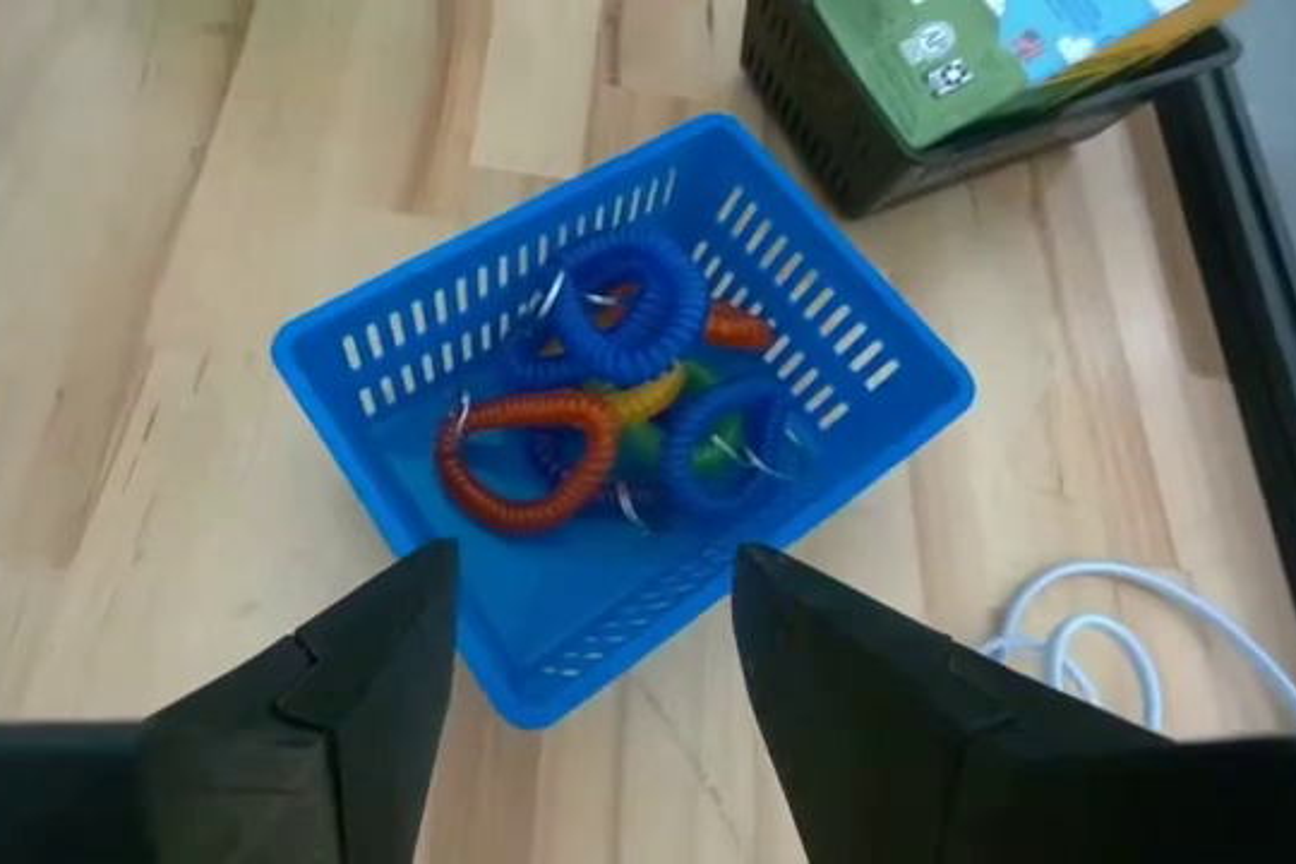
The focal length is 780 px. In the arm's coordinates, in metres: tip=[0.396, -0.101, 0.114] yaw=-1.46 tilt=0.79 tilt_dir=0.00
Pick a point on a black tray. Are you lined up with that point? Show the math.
Black tray: pixel (877, 171)
Going straight down, the gripper lands at: (536, 668)
Error right in the picture ≈ 0.115 m
Error up in the picture ≈ 0.162 m
Picture right, in the arm's axes = (cos(yaw), sin(yaw)) = (cos(-1.46), sin(-1.46)) = (0.111, -0.994)
Picture up, in the arm's axes = (-sin(yaw), cos(yaw)) = (0.994, 0.111)
Move = error right × picture right + error up × picture up = 0.115 × (0.111, -0.994) + 0.162 × (0.994, 0.111) = (0.174, -0.096) m
Goal = tip + move = (0.396, -0.101) + (0.174, -0.096) = (0.570, -0.197) m
Length of the move = √(0.174² + (-0.096)²) = 0.199 m
Lined up (within 0.02 m)? 0.199 ≥ 0.02, so no
